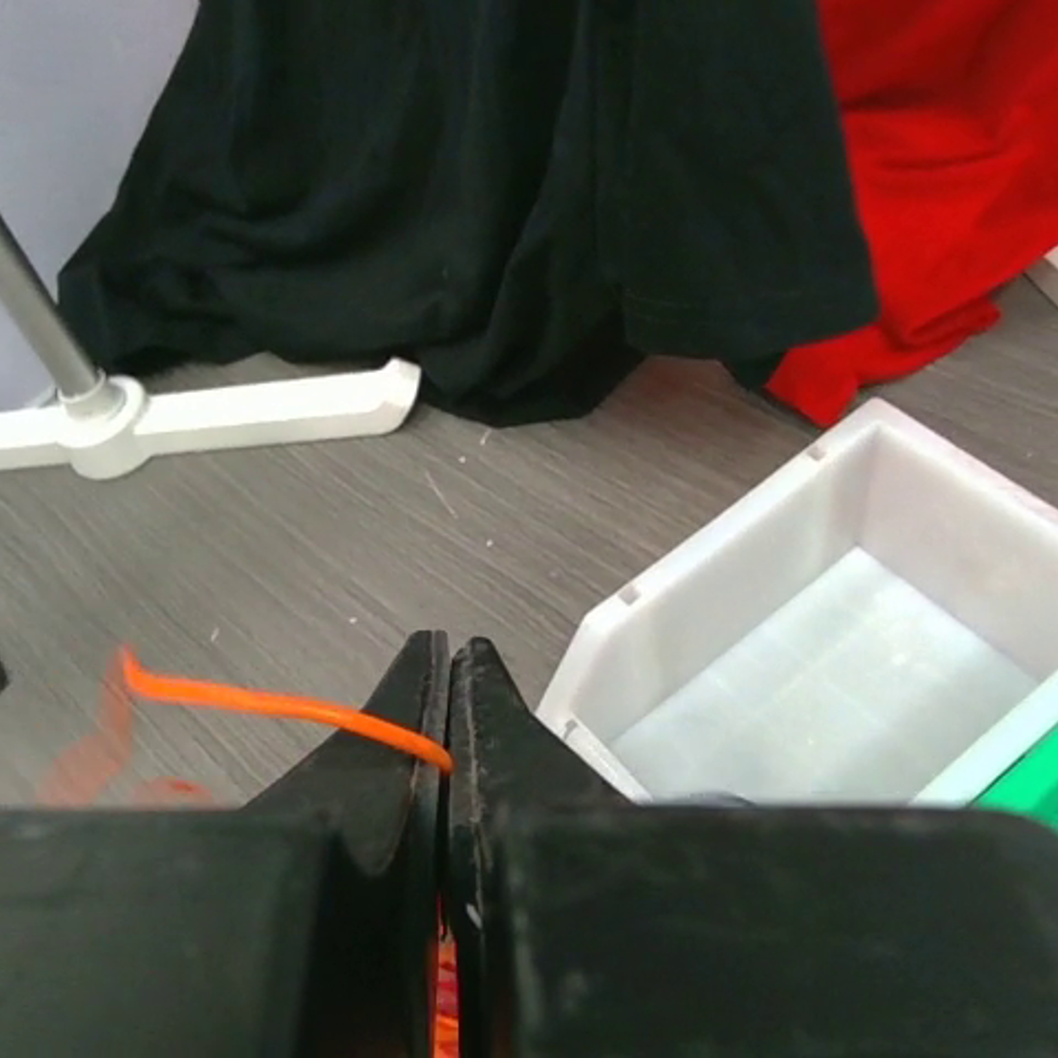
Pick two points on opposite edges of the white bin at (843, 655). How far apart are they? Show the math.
Physical size ≈ 11.9 cm
Opposite edges: (731, 507), (983, 787)
Apparent size = √((983 − 731)² + (787 − 507)²) = 377 px
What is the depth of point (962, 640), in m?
0.370
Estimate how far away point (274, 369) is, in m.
0.558
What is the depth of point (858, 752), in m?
0.355
